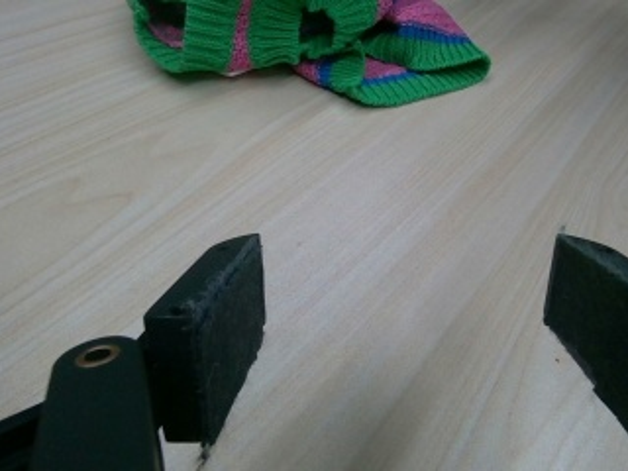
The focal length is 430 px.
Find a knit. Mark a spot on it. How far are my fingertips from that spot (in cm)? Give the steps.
Where the fingertips would meet: pixel (405, 263), depth ≈ 11.4 cm
Knit: pixel (385, 52), depth ≈ 24.1 cm
Ahead = object depth - fingertip depth = 24.1 - 11.4 = 12.7 cm
Right of the fingertips ≈ 0.0 cm
Down from the fingertips ≈ -11.2 cm
Straight-line distance = √(ahead² + right² + down²) = √(12.7² + 0.0² + (-11.2)²) = 16.9 cm
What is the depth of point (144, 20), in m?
0.220
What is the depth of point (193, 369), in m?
0.067
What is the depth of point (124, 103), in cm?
20.4
